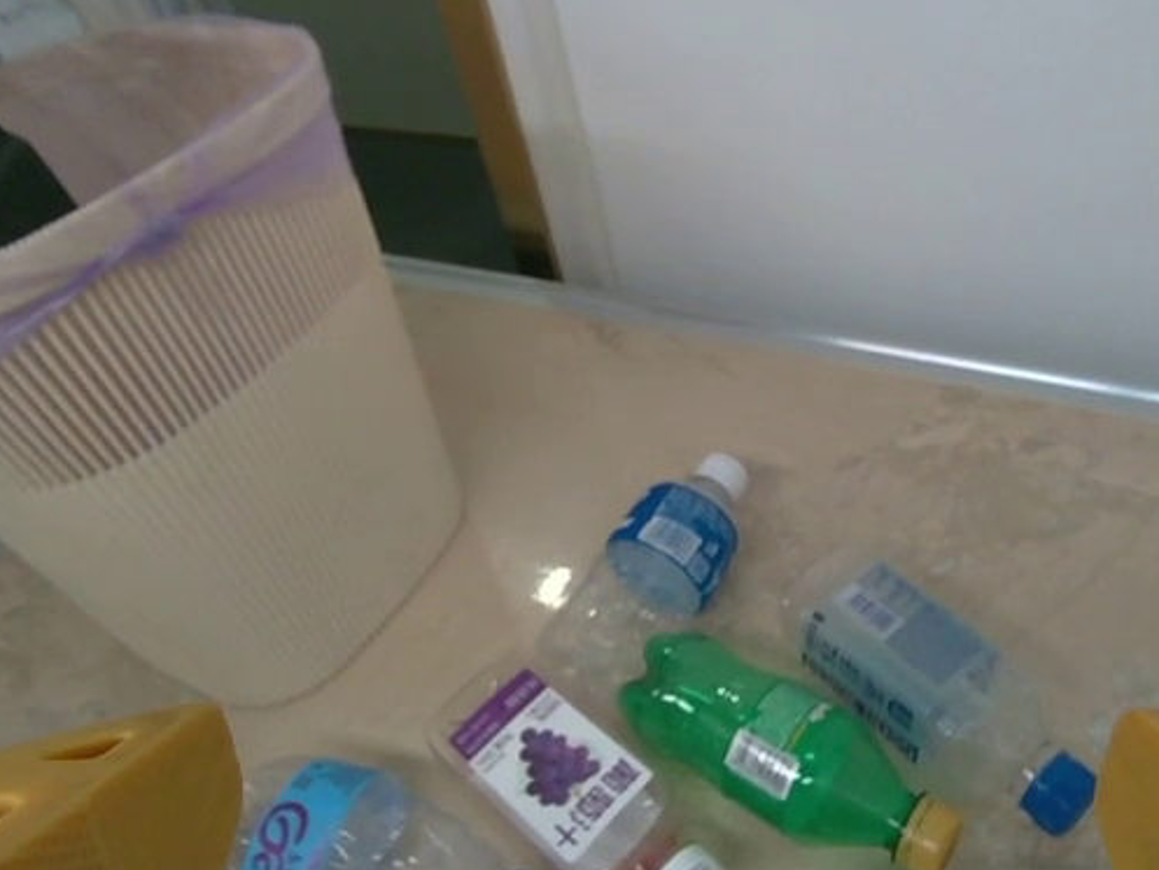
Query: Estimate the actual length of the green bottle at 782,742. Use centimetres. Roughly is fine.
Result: ~15 centimetres
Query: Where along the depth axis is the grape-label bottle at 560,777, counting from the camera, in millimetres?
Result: ~419 millimetres
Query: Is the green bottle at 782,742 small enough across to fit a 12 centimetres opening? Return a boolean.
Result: true
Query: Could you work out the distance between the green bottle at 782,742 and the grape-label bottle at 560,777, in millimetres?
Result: ~104 millimetres
